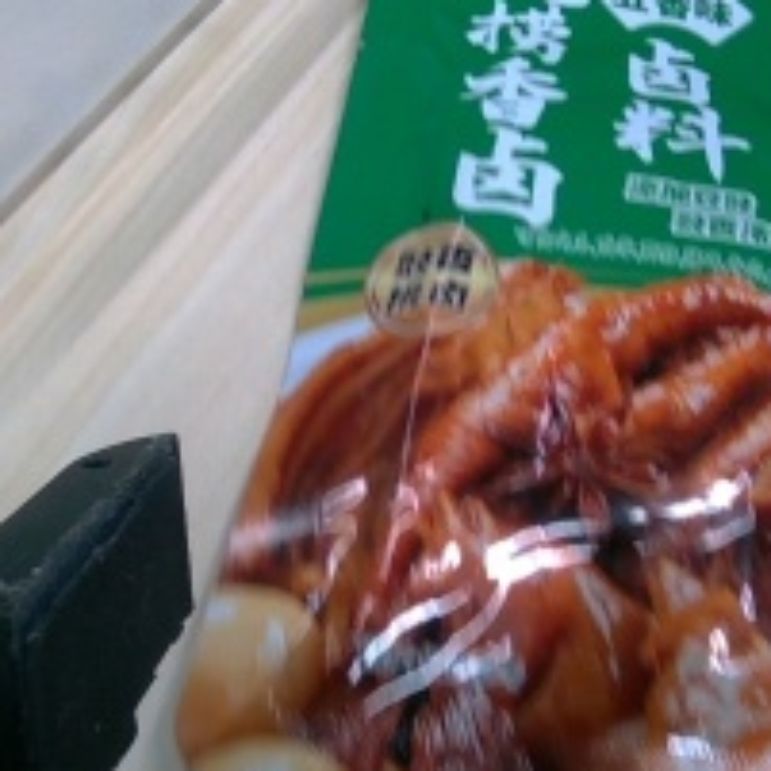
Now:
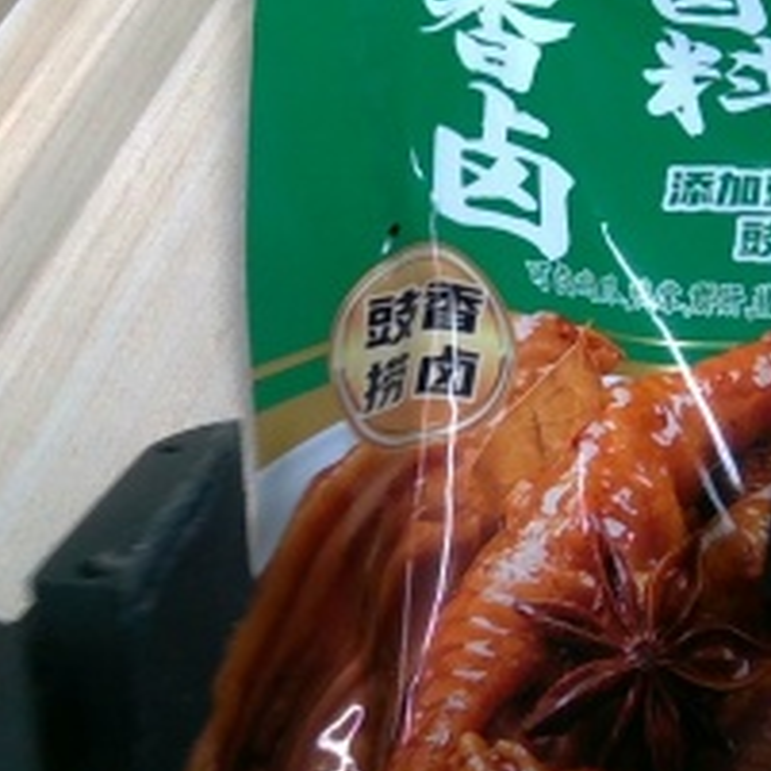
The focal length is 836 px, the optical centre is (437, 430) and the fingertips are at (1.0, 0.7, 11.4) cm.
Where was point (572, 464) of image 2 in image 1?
[534, 347]
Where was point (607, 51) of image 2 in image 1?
[591, 109]
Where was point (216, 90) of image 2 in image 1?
[321, 108]
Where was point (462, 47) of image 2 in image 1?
[485, 107]
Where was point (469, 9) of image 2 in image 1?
[494, 85]
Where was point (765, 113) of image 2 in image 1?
[698, 153]
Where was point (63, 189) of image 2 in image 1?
[210, 158]
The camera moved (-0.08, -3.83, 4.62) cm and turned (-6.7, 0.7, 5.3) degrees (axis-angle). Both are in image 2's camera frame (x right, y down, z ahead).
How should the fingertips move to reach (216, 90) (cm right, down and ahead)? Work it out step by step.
Match in image 1: (321, 108)
Lens distortion: small
Corrected for the turn = (321, 108) rotated by (6.7, -0.7, -5.3) degrees = (268, 3)
Shift in y = 3 - 90 = -87 px
Pixels from centre = 3 - 430 = -427 px
Depth = (focal length * move down - pixels from centre * move ahead) / shift = (836 * (-3.83) - (-427) * 4.62) / (-87) = (-3201.88 - (-1972.74)) / (-87) = -1229.14 / (-87) = 14.1 cm
Right of the camera = (x - centre x) * depth / focal length = (216 - 437) * 14.1 / 836 = -3.7 cm
Down from the camera = (y - centre y) * depth / focal length = (90 - 430) * 14.1 / 836 = -5.7 cm
Offset = (right, down, depth) - fingertips = (-3.7, -5.7, 14.1) - (1.0, 0.7, 11.4) = (-4.7, -6.4, 2.7) cm
Is that point where the fingertips would close? no
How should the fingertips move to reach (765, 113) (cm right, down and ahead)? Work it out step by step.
Match in image 1: (698, 153)
Lens distortion: small
Corrected for the turn = (698, 153) rotated by (6.7, -0.7, -5.3) degrees = (667, 17)
Shift in x = 667 - 765 = -98 px
Pixels from centre = 667 - 437 = 230 px
Depth = (focal length * move right - pixels from centre * move ahead) / shift = (836 * (-0.08) - 230 * 4.62) / (-98) = (-66.88 - 1062.6) / (-98) = -1129.48 / (-98) = 11.5 cm
Right of the camera = (x - centre x) * depth / focal length = (765 - 437) * 11.5 / 836 = 4.5 cm
Down from the camera = (y - centre y) * depth / focal length = (113 - 430) * 11.5 / 836 = -4.4 cm
Offset = (right, down, depth) - fingertips = (4.5, -4.4, 11.5) - (1.0, 0.7, 11.4) = (3.5, -5.1, 0.1) cm
Is that point where the fingertips would close? no
